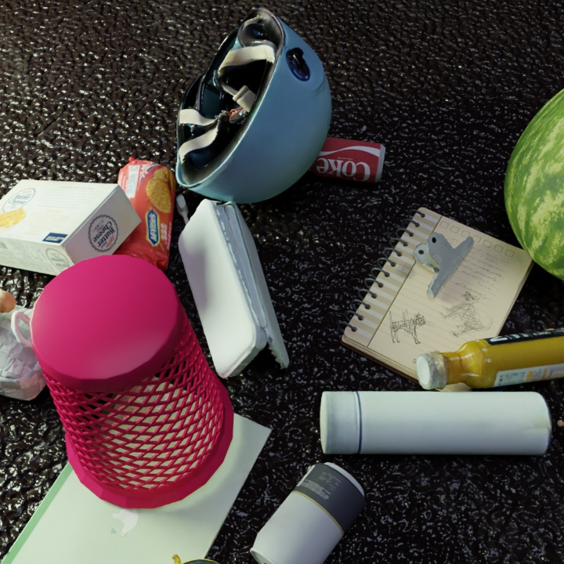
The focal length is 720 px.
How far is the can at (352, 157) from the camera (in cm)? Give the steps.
Edges: (317, 157), (383, 166)
Real span across the line of sight ≈ 9.0 cm
Apparent span = √((383 − 317)² + (166 − 157)²) = 67 px
Depth = focal length × real span / apparent span = 720 × 9.0 / 67 = 96.7 cm
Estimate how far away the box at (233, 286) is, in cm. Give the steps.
Edges: (181, 195), (235, 375)
Real span across the line of sight ≈ 22.1 cm
Apparent span = √((235 − 181)² + (375 − 195)²) = 188 px
Depth = focal length × real span / apparent span = 720 × 22.1 / 188 = 84.6 cm
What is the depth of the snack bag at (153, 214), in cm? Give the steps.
Edges: (148, 160), (142, 259)
Real span across the line of sight ≈ 12.5 cm
Apparent span = √((148 − 142)² + (259 − 160)²) = 99 px
Depth = focal length × real span / apparent span = 720 × 12.5 / 99 = 90.9 cm
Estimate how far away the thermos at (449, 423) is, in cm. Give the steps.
Edges: (319, 423), (551, 426)
Real span across the line of sight ≈ 24.3 cm
Apparent span = √((551 − 319)² + (426 − 423)²) = 232 px
Depth = focal length × real span / apparent span = 720 × 24.3 / 232 = 75.4 cm
